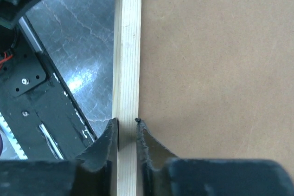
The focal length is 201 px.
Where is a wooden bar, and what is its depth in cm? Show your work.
Position in the image: (127, 58)
Edges: (113, 99), (138, 100)
Apparent size = √((138 − 113)² + (100 − 99)²) = 25 px
Actual size ≈ 2.0 cm
Distance = focal length × actual size / apparent size = 201 × 2.0 / 25 = 16.1 cm
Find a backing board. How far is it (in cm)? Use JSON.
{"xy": [222, 81], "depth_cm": 20.8}
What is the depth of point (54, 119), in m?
0.333
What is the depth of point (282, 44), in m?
0.234
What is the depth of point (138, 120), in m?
0.142
